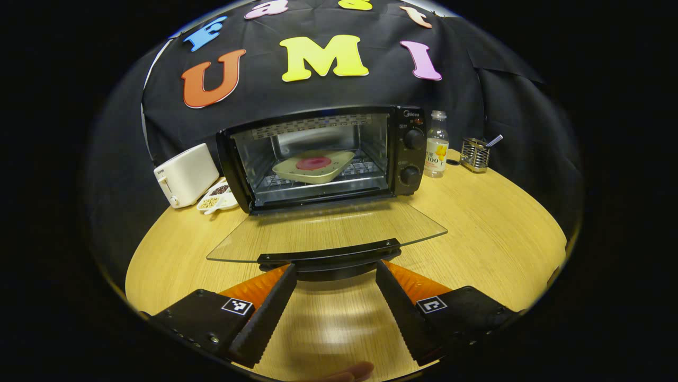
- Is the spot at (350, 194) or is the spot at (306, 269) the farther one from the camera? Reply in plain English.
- Between the spot at (350, 194) and the spot at (306, 269), the object deeper in the scene is the spot at (350, 194).
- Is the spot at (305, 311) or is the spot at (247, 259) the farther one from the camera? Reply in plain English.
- Between the spot at (305, 311) and the spot at (247, 259), the object deeper in the scene is the spot at (247, 259).
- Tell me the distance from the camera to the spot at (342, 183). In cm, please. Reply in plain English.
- Looking through the camera, the spot at (342, 183) is about 28.8 centimeters away.
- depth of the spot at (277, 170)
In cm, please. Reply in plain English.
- The spot at (277, 170) is at a depth of 32.2 centimeters.
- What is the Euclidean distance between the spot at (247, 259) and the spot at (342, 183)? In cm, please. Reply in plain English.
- The segment joining the spot at (247, 259) and the spot at (342, 183) has a length of 21.1 centimeters.
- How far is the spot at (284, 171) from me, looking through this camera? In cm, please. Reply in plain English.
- In camera coordinates, the spot at (284, 171) has a depth of 31.5 centimeters.
